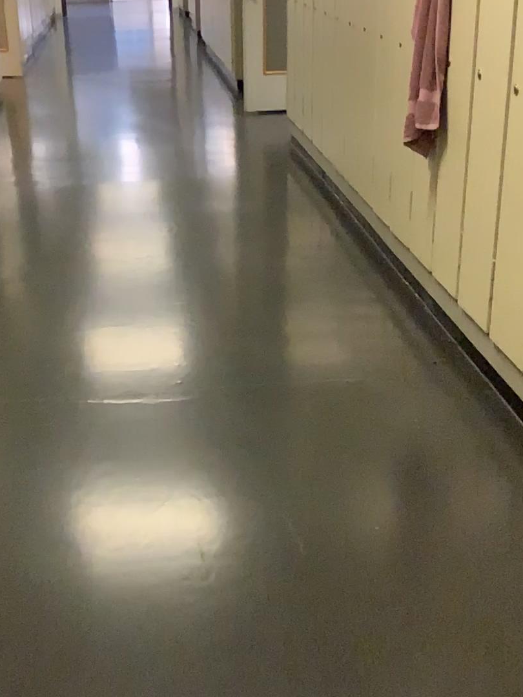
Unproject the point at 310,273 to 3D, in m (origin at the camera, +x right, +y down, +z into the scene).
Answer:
(0.22, -0.33, 4.55)

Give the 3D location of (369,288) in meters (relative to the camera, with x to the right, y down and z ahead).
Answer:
(0.45, -0.25, 4.38)

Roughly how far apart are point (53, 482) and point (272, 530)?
0.66 meters

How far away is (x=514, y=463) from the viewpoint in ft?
9.67

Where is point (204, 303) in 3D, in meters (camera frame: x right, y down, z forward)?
(-0.24, -0.19, 4.25)

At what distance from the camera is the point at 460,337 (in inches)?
147

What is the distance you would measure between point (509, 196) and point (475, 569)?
1.15m

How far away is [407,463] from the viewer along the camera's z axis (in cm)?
297

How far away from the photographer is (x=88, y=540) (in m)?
2.61

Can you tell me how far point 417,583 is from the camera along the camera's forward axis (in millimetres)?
2433

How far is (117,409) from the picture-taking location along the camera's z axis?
333 cm

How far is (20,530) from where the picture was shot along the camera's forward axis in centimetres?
265

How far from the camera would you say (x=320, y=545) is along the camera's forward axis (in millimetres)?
2590

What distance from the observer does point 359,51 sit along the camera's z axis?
4.82 meters
